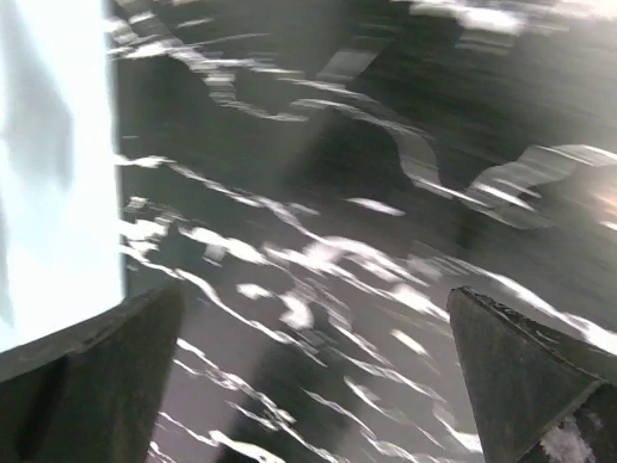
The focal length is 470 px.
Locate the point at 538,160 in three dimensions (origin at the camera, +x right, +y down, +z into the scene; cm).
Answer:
(6.9, -2.1, 13.7)

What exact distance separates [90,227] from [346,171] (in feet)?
0.424

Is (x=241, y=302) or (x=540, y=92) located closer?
(x=540, y=92)

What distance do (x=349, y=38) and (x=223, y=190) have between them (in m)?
0.075

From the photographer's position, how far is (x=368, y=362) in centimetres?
19.6

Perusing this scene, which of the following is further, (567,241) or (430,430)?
(430,430)

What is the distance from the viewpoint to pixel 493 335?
113 millimetres

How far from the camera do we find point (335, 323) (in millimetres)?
193

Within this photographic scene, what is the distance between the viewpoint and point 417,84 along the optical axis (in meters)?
0.140

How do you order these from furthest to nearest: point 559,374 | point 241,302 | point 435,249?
point 241,302
point 435,249
point 559,374

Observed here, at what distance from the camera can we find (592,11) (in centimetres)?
11.7

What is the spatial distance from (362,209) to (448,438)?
0.112m

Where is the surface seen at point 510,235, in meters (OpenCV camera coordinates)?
(0.066, 0.001, 0.150)

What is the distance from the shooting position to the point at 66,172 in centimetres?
20.7

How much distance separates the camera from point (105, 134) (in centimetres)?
19.0

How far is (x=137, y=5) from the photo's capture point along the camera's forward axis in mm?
160

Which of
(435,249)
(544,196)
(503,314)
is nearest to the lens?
(503,314)

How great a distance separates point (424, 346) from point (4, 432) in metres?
0.147

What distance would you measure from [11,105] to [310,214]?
5.48 inches

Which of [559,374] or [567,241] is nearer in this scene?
[559,374]

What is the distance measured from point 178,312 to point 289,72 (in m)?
0.085

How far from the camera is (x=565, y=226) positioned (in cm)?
14.3

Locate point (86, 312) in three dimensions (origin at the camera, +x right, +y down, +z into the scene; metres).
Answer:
(-0.117, 0.043, 0.248)
